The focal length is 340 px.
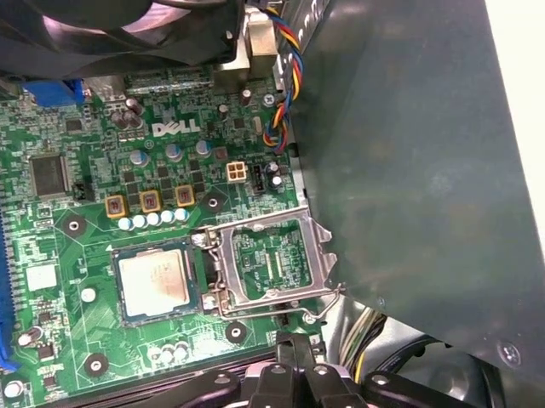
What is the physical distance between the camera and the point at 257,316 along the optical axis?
7.60 inches

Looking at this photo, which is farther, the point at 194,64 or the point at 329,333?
the point at 329,333

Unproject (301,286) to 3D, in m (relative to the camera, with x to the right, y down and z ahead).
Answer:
(0.017, 0.046, 0.200)

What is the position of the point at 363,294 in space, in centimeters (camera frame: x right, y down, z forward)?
(4.1, 4.0, 15.4)

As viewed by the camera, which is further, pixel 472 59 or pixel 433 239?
pixel 433 239

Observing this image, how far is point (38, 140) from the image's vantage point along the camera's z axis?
180 millimetres

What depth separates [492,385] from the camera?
217mm

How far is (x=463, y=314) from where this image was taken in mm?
90

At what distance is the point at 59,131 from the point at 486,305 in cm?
20.8

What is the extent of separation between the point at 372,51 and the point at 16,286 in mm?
201

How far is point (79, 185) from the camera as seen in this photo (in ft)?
0.575

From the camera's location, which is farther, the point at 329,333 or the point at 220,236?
the point at 329,333

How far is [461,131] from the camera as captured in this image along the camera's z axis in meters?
0.080

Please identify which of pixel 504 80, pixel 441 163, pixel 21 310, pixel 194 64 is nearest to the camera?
pixel 504 80

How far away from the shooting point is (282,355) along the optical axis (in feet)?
0.441

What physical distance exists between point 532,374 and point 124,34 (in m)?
0.168

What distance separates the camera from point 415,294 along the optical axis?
111 mm

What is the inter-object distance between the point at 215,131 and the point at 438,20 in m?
0.139

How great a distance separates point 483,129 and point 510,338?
48 mm

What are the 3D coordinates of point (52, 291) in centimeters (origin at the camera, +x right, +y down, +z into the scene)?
(-11.6, 4.4, 17.6)

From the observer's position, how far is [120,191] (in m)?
0.186

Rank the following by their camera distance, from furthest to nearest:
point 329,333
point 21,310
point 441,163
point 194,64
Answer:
1. point 329,333
2. point 21,310
3. point 194,64
4. point 441,163

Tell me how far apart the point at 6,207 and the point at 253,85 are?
152 mm
